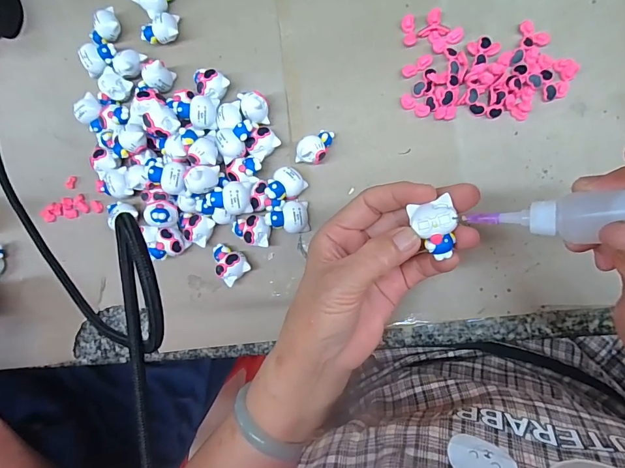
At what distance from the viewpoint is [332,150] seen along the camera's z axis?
0.31m

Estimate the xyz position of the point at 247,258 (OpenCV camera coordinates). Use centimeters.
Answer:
(-5.5, 2.1, 31.7)

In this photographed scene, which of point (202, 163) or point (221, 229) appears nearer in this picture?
point (202, 163)

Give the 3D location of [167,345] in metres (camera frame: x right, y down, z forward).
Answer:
(-0.128, 0.098, 0.329)

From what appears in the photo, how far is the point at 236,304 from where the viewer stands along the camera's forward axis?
0.32 metres

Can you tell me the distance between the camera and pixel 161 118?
289 millimetres

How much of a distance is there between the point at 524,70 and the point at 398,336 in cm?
22.3

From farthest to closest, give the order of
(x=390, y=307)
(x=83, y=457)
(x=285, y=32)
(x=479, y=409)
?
(x=83, y=457) > (x=285, y=32) > (x=390, y=307) > (x=479, y=409)

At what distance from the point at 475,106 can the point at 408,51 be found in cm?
6.9

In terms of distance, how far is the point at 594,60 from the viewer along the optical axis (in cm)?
27.4

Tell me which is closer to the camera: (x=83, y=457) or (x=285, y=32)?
(x=285, y=32)

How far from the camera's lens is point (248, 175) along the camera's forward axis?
30.0 centimetres

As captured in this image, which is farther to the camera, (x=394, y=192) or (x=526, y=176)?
(x=526, y=176)

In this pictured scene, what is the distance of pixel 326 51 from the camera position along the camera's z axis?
0.31 m

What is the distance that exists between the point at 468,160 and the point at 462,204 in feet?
0.30

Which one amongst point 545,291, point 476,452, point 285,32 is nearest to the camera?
point 476,452

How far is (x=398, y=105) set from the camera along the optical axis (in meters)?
0.30

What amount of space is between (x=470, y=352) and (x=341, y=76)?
0.25 meters

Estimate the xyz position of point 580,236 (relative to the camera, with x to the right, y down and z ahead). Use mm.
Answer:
(119, 1, 165)

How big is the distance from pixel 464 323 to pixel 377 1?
0.27m

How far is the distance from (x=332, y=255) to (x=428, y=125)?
0.454 ft

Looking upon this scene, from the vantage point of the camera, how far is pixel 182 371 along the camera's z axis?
0.53m

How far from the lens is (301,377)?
237 millimetres
